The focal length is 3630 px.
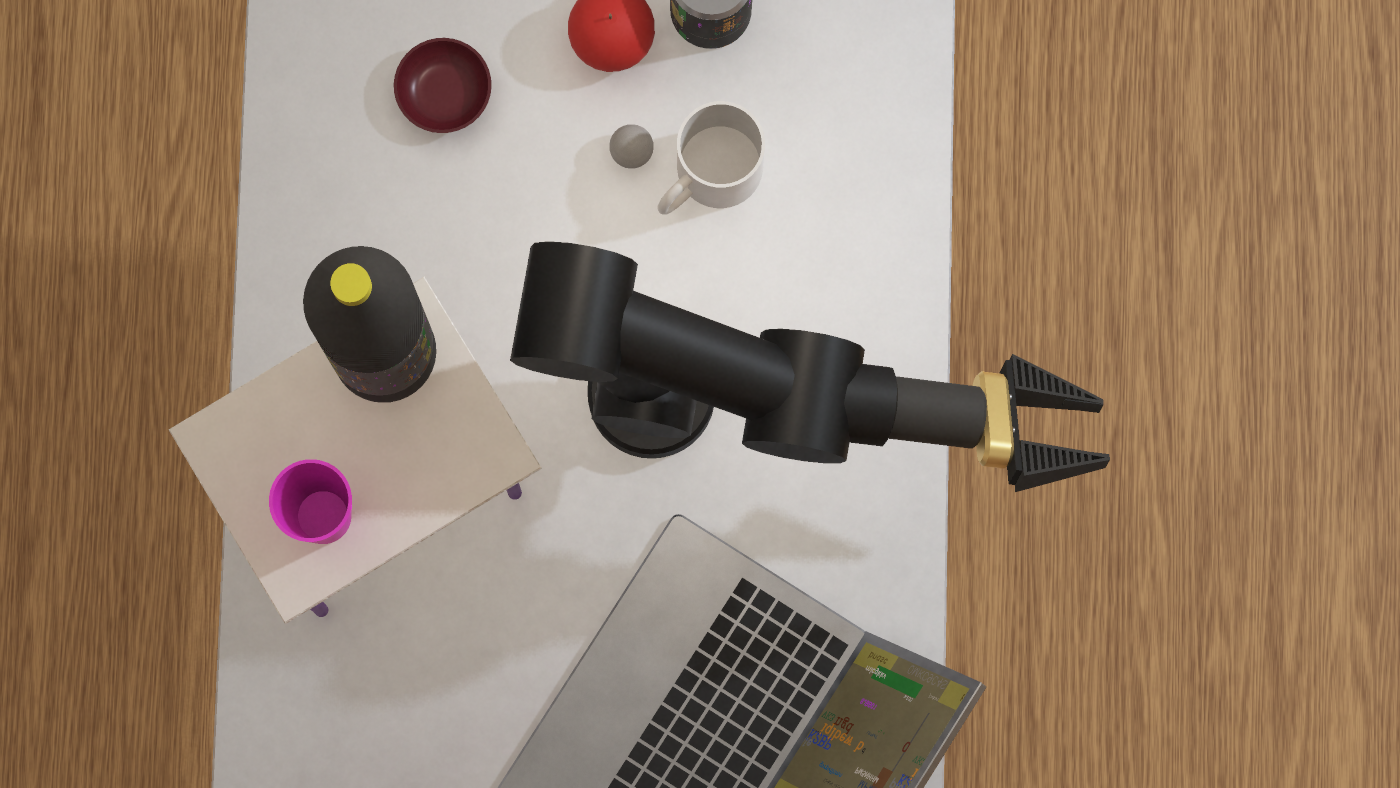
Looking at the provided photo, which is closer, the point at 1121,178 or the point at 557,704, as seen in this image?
the point at 557,704

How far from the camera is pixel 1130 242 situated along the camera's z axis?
420.6 cm

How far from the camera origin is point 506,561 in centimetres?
322.1

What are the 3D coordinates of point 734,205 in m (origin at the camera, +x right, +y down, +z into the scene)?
(0.031, -0.170, 3.269)

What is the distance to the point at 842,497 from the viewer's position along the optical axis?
323.1 centimetres

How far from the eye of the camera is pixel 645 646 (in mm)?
3197

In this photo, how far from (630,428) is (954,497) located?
3.571 ft

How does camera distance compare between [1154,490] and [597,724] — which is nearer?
[597,724]

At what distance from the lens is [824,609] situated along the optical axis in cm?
320.3

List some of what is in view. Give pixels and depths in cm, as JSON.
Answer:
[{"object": "cup", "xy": [311, 502], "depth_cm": 303.2}, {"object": "ball", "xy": [631, 146], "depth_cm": 323.9}]

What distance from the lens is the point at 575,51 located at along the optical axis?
10.671 ft

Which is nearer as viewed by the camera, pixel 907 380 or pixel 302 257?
pixel 907 380

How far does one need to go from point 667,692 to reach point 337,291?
61.0cm

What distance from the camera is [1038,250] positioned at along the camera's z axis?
4.204 m

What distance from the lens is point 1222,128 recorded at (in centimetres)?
422.7

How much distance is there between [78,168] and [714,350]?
1524mm

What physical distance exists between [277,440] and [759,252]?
0.492 m

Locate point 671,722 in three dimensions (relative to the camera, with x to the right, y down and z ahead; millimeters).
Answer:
(-25, 288, 3187)
